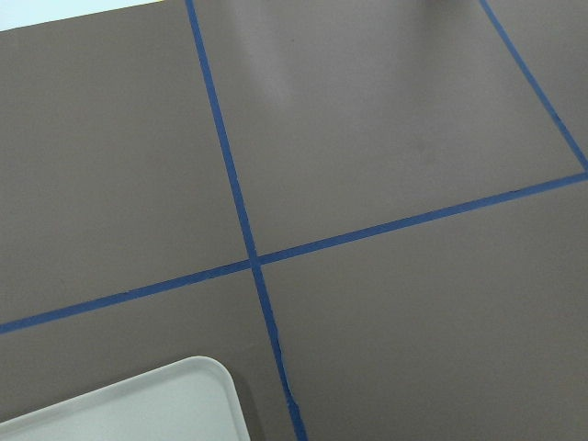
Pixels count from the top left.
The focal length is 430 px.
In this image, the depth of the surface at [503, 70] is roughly 55.0 cm.
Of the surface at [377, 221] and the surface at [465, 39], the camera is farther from the surface at [465, 39].
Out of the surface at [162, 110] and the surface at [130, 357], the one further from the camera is the surface at [162, 110].
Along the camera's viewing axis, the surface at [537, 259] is 45.4 cm out.
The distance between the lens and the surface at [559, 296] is 43.9 cm.
